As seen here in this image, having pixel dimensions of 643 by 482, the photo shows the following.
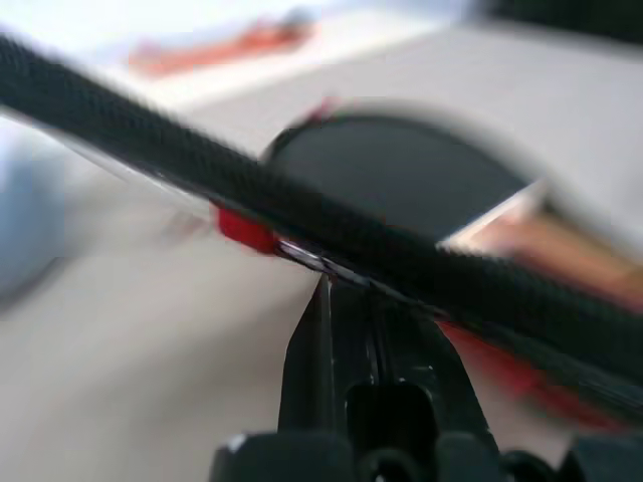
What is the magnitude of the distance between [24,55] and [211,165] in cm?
3.6

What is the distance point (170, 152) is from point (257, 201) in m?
0.02

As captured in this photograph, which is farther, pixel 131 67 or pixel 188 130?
pixel 131 67

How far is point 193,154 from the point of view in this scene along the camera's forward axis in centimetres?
7.0

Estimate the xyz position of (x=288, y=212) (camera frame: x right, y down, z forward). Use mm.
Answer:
(-6, -6, 72)

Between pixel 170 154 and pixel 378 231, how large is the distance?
0.04m

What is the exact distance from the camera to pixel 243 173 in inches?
2.79

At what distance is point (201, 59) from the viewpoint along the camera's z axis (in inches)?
17.07

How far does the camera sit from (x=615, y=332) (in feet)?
0.22

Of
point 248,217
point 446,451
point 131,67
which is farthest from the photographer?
point 131,67

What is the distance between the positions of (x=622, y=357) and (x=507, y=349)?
0.060ft

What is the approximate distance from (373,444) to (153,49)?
1.629ft

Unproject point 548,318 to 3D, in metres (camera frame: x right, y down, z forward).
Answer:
(0.039, 0.013, 0.068)

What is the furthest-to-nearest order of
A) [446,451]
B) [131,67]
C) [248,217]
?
[131,67]
[248,217]
[446,451]

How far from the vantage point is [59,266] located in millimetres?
198

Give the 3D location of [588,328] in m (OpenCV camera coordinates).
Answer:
(0.045, 0.014, 0.067)

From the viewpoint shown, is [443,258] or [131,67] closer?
[443,258]

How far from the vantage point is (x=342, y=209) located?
7.2 centimetres

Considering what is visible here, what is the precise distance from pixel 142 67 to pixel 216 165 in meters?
0.42

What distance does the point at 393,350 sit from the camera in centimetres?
7.2

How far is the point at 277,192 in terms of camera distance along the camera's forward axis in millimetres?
71

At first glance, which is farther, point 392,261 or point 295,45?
point 295,45

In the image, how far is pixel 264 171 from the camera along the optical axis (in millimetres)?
72
